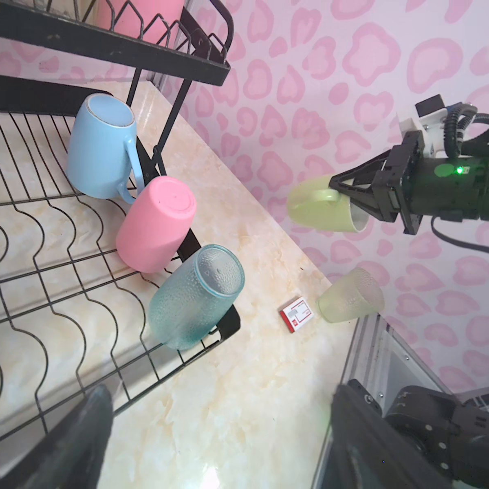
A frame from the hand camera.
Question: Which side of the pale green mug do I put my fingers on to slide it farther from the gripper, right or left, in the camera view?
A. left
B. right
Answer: A

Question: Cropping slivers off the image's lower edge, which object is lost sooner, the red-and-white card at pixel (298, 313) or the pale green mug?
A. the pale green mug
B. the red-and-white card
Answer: B

